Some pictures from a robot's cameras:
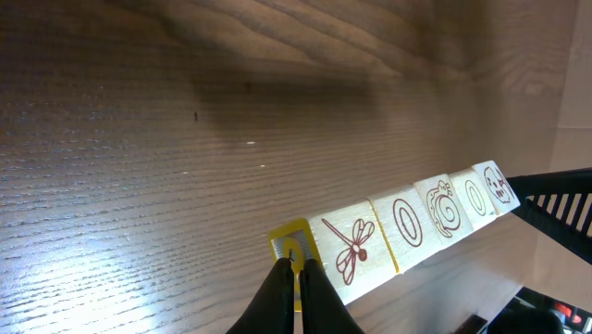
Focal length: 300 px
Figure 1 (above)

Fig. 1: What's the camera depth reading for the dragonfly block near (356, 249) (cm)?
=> Roughly 10.5 cm from the viewpoint.
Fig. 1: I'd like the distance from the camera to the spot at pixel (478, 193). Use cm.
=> 16.0 cm or so.
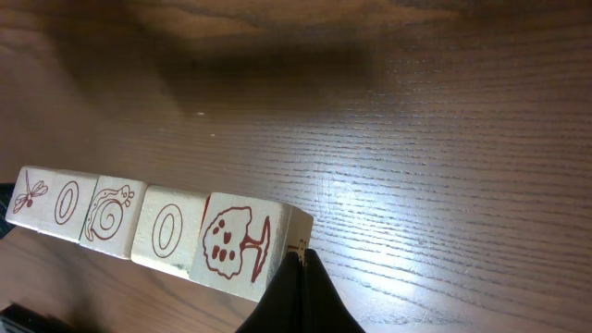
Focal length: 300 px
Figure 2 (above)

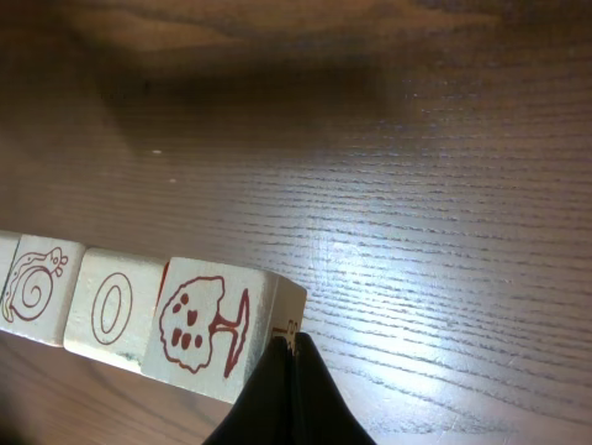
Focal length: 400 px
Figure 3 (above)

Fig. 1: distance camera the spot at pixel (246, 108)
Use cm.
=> The spot at pixel (246, 108) sits about 18.6 cm away.
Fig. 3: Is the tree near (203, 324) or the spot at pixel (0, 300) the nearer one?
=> Going with the tree near (203, 324).
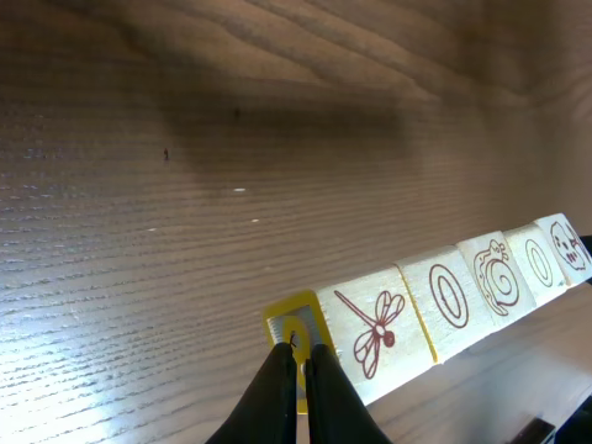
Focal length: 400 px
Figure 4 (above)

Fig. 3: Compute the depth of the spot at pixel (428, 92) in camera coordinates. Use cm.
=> 15.9 cm, roughly.
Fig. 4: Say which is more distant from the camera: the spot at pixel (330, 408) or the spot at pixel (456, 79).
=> That's the spot at pixel (456, 79).
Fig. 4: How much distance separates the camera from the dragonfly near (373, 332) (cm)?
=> It's about 10.2 cm away.
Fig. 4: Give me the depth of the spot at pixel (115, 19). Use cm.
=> Roughly 14.8 cm.
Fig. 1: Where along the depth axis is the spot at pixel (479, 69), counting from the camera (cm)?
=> Maybe 39.3 cm.
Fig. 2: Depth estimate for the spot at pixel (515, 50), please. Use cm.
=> Looks like 13.7 cm.
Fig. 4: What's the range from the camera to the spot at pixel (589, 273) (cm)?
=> Its depth is about 17.0 cm.
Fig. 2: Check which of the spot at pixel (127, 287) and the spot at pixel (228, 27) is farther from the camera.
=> It's the spot at pixel (127, 287).
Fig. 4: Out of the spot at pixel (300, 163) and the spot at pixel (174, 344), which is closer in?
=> The closer one is the spot at pixel (174, 344).
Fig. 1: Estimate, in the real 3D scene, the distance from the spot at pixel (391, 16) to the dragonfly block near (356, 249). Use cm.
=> It comes to 23.2 cm.
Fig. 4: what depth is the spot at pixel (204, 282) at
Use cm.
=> The depth is 18.8 cm.
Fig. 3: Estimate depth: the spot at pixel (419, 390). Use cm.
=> The camera is 20.5 cm from the spot at pixel (419, 390).
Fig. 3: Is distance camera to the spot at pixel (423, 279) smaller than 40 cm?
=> Yes
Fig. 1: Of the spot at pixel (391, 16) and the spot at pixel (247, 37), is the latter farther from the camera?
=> No
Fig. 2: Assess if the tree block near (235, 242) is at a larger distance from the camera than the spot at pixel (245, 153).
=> No
